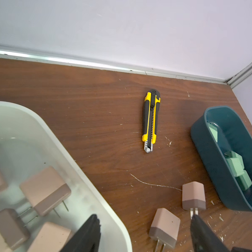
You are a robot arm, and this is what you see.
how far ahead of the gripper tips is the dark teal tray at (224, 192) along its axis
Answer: around 16.8 cm
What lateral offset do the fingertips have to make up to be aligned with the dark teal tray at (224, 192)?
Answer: right: 18.3 cm
